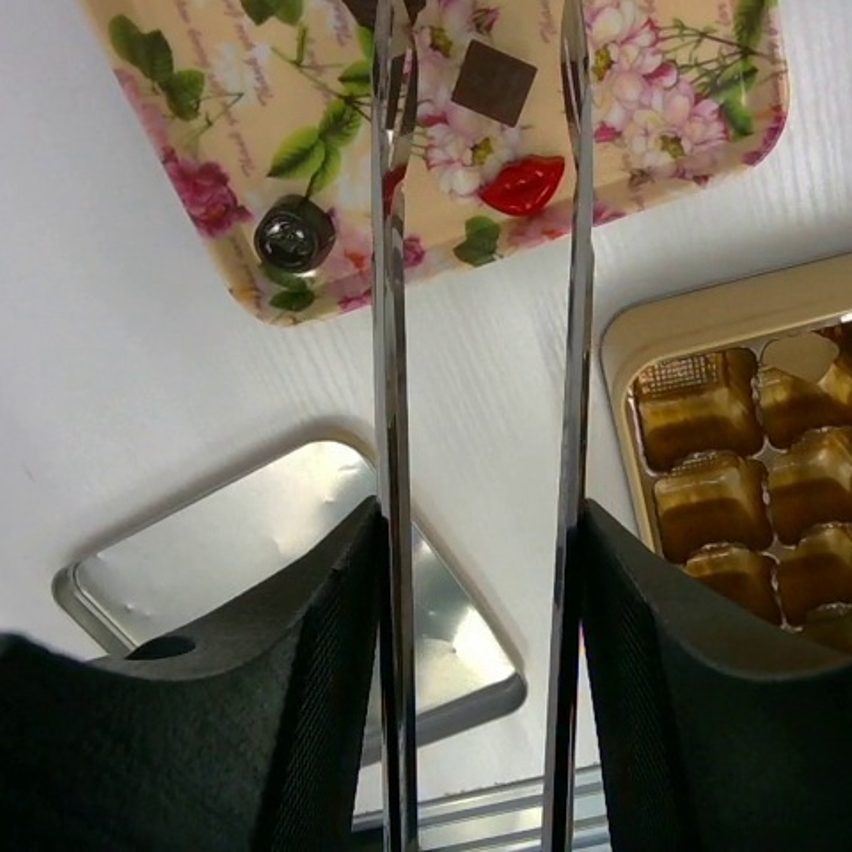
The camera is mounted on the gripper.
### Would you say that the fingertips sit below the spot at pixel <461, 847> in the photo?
no

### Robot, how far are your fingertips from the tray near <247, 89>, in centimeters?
about 19 centimeters

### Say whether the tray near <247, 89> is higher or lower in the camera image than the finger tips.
higher

